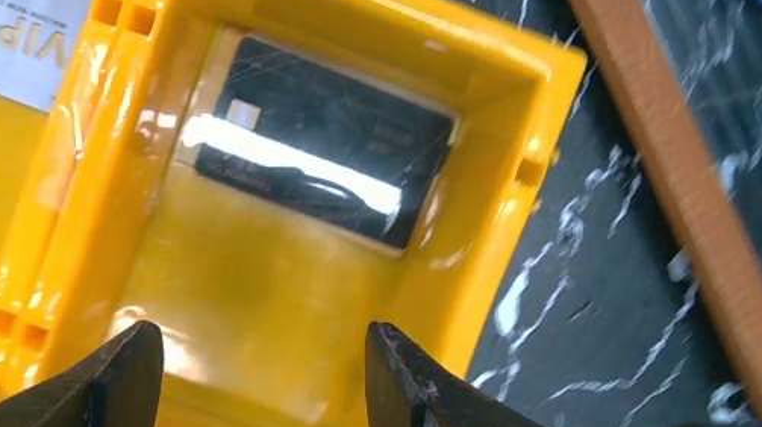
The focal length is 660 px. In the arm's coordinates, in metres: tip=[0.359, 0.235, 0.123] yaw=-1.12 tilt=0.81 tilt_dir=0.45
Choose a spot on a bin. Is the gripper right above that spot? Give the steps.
Bin: at (262, 252)
Where the gripper would land: (268, 288)
Error right in the picture ~ -0.002 m
Error up in the picture ~ 0.013 m
Picture right, in the arm's axes = (cos(yaw), sin(yaw)) = (cos(-1.12), sin(-1.12)) = (0.436, -0.900)
Picture up, in the arm's axes = (-sin(yaw), cos(yaw)) = (0.900, 0.436)
Move = error right * picture right + error up * picture up = -0.002 * (0.436, -0.900) + 0.013 * (0.900, 0.436) = (0.011, 0.007) m
Target = tip + move = (0.359, 0.235) + (0.011, 0.007) = (0.370, 0.242) m
Distance to move = sqrt(0.011**2 + 0.007**2) = 0.013 m
Lined up (within 0.02 m)? 0.013 < 0.02, so yes
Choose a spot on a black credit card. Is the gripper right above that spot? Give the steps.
Black credit card: at (321, 144)
Where the gripper would land: (268, 288)
Error right in the picture ~ 0.020 m
Error up in the picture ~ 0.053 m
Picture right, in the arm's axes = (cos(yaw), sin(yaw)) = (cos(-1.12), sin(-1.12)) = (0.436, -0.900)
Picture up, in the arm's axes = (-sin(yaw), cos(yaw)) = (0.900, 0.436)
Move = error right * picture right + error up * picture up = 0.020 * (0.436, -0.900) + 0.053 * (0.900, 0.436) = (0.056, 0.005) m
Target = tip + move = (0.359, 0.235) + (0.056, 0.005) = (0.415, 0.240) m
Distance to move = sqrt(0.056**2 + 0.005**2) = 0.056 m
Lined up (within 0.02 m)? 0.056 >= 0.02, so no
